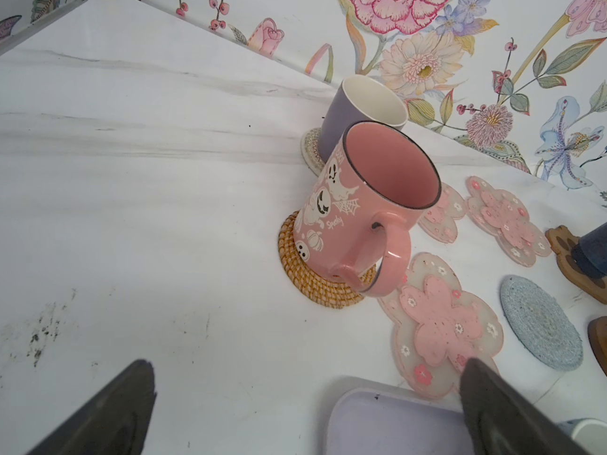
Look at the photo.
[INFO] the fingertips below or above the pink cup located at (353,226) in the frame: below
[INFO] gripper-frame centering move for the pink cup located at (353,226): right by 4 cm; down by 4 cm
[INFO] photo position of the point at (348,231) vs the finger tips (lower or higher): higher
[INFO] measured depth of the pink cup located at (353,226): 24 cm
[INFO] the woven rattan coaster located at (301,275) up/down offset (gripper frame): down by 10 cm
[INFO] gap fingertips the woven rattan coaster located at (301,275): 20 cm
